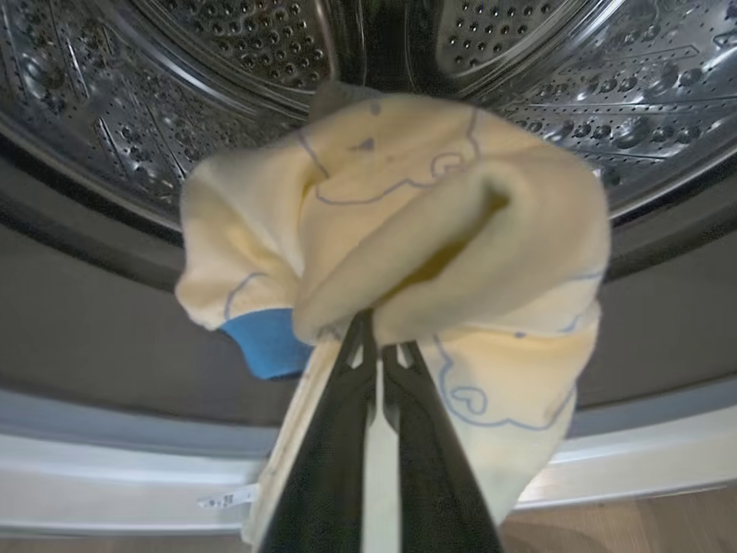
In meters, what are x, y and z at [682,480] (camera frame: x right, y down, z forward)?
(0.144, 0.094, 0.163)

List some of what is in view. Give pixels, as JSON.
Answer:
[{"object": "steel drum", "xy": [620, 70]}, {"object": "clothes", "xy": [398, 223]}]

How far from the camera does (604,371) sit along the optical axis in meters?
0.112

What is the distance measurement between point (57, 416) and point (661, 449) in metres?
0.226

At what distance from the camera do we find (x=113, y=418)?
102mm

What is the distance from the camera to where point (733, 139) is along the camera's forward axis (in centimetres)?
11.3

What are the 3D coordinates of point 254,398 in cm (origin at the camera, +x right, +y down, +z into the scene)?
(-3.7, 4.0, 12.4)

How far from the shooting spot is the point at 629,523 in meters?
0.368

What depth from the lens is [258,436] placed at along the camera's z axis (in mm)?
122

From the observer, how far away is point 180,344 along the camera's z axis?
12.5 cm

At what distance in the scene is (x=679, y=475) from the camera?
16.3 cm

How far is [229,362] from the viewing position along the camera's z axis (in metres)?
0.129
